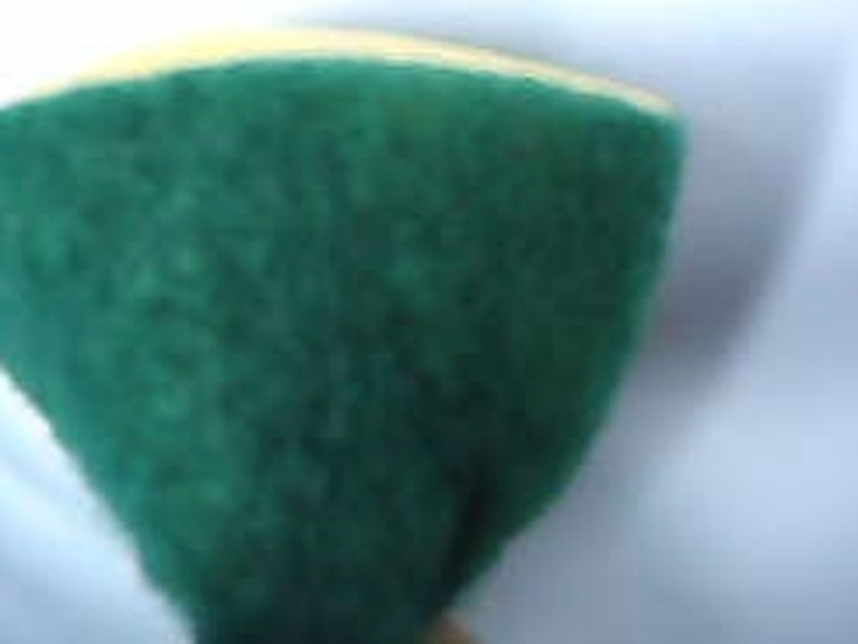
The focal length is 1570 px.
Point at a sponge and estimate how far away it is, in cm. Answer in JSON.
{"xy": [313, 281], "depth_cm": 11.8}
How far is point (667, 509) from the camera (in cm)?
20.6
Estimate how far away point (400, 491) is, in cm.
11.5
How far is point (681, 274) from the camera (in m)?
0.195
